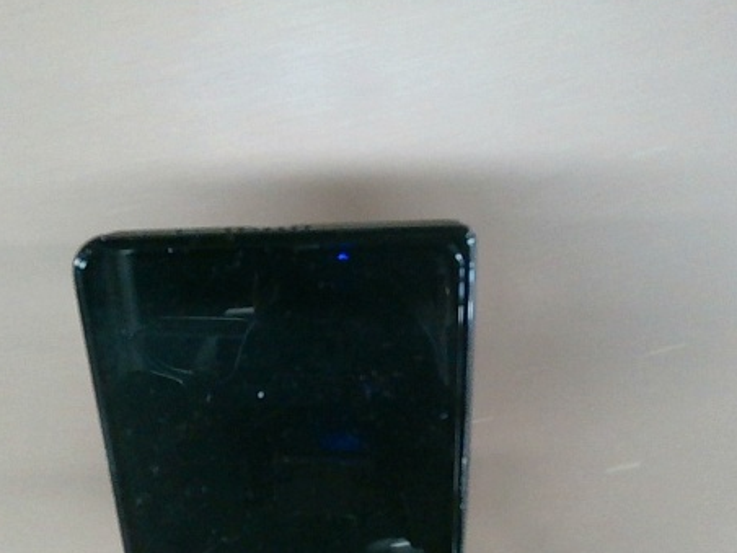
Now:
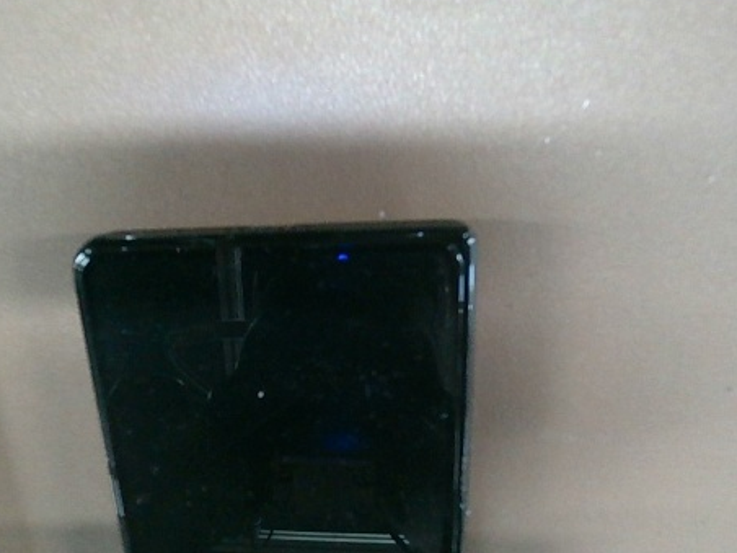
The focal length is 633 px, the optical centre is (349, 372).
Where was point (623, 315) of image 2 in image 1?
[37, 444]
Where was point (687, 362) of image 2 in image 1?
[81, 469]
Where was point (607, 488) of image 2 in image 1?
[63, 539]
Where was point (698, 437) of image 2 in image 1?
[103, 511]
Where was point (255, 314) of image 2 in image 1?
moved
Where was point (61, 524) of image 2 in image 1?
out of view
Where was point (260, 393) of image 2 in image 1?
moved
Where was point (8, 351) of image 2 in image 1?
out of view
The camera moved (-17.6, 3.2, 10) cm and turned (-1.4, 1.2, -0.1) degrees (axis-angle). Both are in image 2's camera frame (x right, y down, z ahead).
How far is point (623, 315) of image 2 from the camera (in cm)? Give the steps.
Match in image 1: (37, 444)
Lens distortion: small
With the camera's turn undone = (37, 444) rotated by (1.4, -1.2, 0.1) degrees = (21, 428)
Disparity in x = 21 - 623 = -602 px
Pixels from centre = 21 - 349 = -328 px
Depth = (focal length × move right - pixels from centre × move ahead) / disparity = (633 × (-17.6) - (-328) × 10) / (-602) = (-11140.8 - (-3280)) / (-602) = -7860.8 / (-602) = 13.1 cm
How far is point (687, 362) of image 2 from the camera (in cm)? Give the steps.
Match in image 1: (81, 469)
Lens distortion: small
With the camera's turn undone = (81, 469) rotated by (1.4, -1.2, 0.1) degrees = (66, 454)
Disparity in x = 66 - 687 = -621 px
Pixels from centre = 66 - 349 = -283 px
Depth = (focal length × move right - pixels from centre × move ahead) / disparity = (633 × (-17.6) - (-283) × 10) / (-621) = (-11140.8 - (-2830)) / (-621) = -8310.8 / (-621) = 13.4 cm
